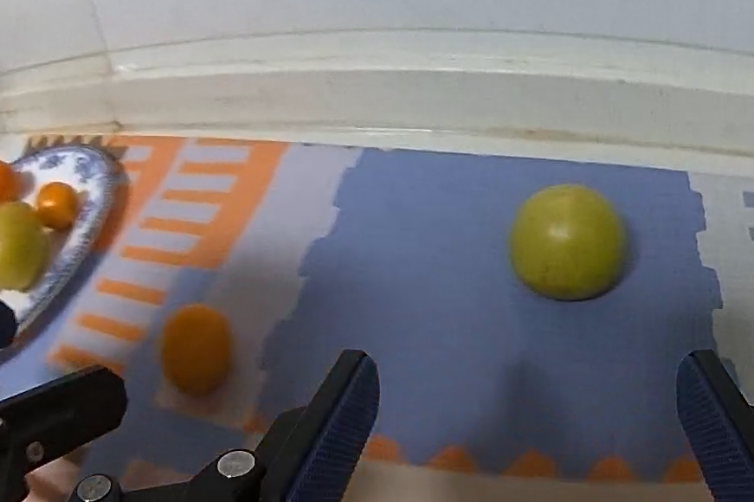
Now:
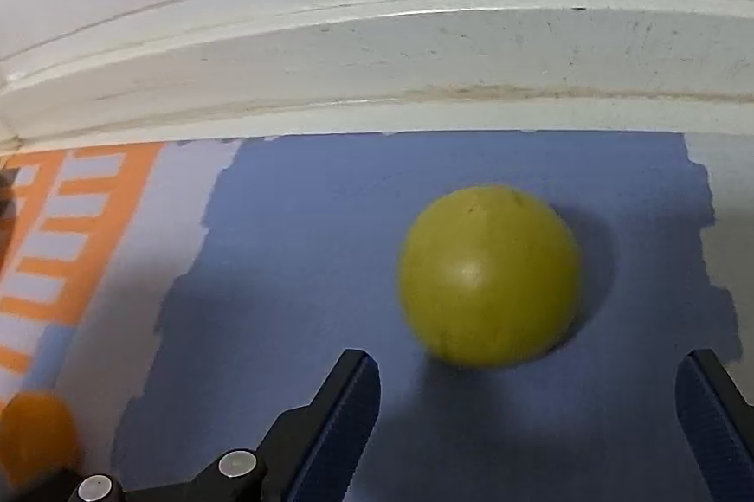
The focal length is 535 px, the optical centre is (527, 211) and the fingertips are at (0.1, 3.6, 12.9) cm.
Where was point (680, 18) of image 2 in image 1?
[690, 93]
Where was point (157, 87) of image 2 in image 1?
[280, 98]
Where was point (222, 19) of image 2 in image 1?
[347, 54]
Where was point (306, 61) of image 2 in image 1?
[413, 95]
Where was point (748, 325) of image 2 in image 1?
[725, 291]
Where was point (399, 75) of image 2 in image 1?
[486, 115]
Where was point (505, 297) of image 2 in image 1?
[584, 246]
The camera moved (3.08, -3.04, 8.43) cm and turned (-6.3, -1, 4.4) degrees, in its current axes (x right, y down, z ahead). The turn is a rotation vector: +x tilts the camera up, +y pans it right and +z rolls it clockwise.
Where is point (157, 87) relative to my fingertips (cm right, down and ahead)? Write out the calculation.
In image 1: (280, 98)
Lens distortion: too large to triangulate
Depth ≈ 22.3 cm
Right of the camera ≈ -19.2 cm
Down from the camera ≈ -6.4 cm
From the fingertips = (right, down, depth) - fingertips = (-19.2, -6.4, 22.3) - (0.1, 3.6, 12.9) = (-19.3, -10.0, 9.4) cm
Would closing now pinch that exact spot? no
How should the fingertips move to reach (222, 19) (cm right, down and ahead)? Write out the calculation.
In image 1: (347, 54)
Lens distortion: too large to triangulate
Depth ≈ 21.0 cm
Right of the camera ≈ -14.4 cm
Down from the camera ≈ -9.1 cm
From the fingertips = (right, down, depth) - fingertips = (-14.4, -9.1, 21.0) - (0.1, 3.6, 12.9) = (-14.5, -12.7, 8.1) cm
Would closing now pinch that exact spot? no
